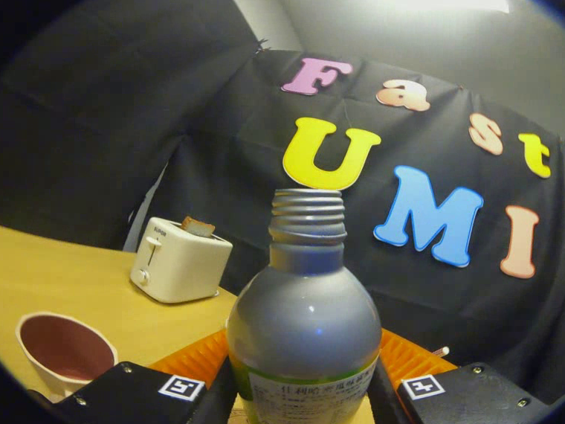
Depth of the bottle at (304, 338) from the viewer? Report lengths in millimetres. 70 mm
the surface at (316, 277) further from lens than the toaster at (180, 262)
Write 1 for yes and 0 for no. 0
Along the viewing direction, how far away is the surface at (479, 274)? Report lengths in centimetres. 54.5 cm
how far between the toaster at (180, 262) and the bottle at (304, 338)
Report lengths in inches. 15.9 in
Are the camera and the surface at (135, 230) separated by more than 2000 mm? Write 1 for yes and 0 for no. 0
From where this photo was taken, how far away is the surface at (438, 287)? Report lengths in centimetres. 57.3 cm
